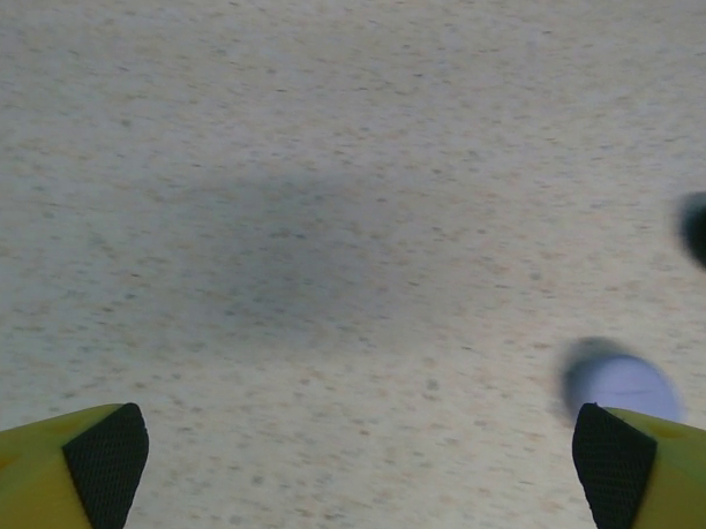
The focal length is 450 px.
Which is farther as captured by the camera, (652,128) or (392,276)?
(652,128)

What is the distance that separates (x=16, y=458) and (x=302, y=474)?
6.28 inches

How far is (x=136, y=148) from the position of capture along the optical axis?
26.5 centimetres

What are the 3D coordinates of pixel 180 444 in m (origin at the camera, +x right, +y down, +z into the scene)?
(-0.082, 0.085, 0.211)

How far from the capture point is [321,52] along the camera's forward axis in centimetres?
29.7

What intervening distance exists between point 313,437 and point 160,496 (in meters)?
0.07

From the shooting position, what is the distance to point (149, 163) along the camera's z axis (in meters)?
0.26

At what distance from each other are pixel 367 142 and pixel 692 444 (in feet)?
0.76

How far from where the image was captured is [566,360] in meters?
0.23

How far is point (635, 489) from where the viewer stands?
0.256 feet

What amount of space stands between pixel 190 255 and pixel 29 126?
0.13 meters

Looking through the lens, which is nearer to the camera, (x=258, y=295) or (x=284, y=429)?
(x=284, y=429)

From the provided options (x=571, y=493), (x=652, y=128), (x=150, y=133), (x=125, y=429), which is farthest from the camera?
(x=652, y=128)

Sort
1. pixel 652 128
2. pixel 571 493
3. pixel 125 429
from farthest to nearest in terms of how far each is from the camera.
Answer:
pixel 652 128 > pixel 571 493 > pixel 125 429

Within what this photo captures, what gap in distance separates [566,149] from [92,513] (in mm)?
295

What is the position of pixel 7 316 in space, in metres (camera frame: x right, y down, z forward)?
(-0.177, 0.027, 0.227)

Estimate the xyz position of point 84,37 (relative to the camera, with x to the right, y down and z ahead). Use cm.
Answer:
(-17.6, -14.9, 29.2)

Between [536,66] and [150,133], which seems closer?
[150,133]

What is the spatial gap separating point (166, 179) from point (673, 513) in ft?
0.86

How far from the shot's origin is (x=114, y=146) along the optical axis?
0.868 ft

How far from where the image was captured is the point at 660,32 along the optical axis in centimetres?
32.0

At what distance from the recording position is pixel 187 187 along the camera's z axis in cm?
25.8

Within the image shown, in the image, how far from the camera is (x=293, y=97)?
0.28m
